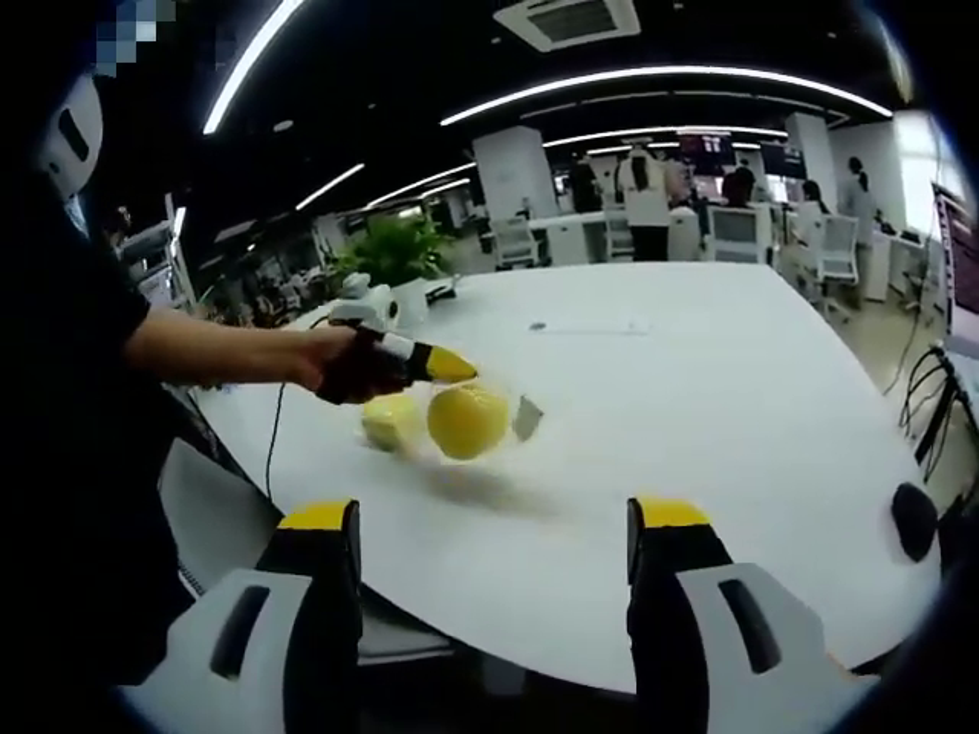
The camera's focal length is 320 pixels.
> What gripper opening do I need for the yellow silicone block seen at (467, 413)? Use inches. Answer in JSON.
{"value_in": 3.3}
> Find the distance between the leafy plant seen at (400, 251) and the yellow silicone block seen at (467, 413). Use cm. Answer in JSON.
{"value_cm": 69.1}
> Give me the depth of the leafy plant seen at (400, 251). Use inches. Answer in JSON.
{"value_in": 33.4}
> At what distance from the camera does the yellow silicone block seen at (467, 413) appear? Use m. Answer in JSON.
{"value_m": 0.307}
